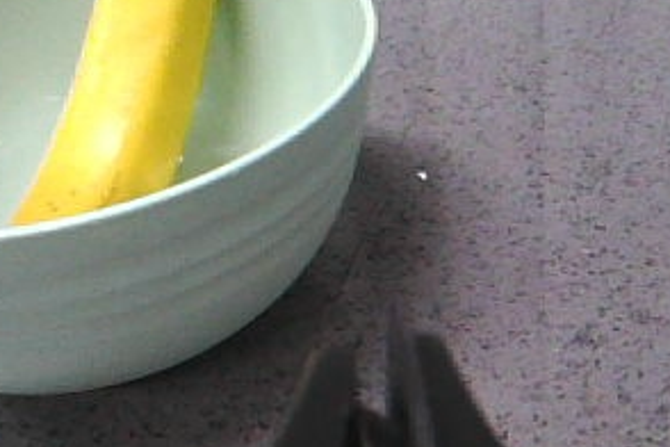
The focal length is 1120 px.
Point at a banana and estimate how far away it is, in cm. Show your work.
Pixel: (121, 131)
Opposite edges: (85, 40), (201, 81)
Span in pixels = √((201 − 85)² + (81 − 40)²) = 123 px
Real span ≈ 4.2 cm
Depth = focal length × real span ÷ span in pixels = 1120 × 4.2 ÷ 123 = 38.2 cm
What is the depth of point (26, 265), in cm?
26.7
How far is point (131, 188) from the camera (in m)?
0.371
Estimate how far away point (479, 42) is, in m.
0.542
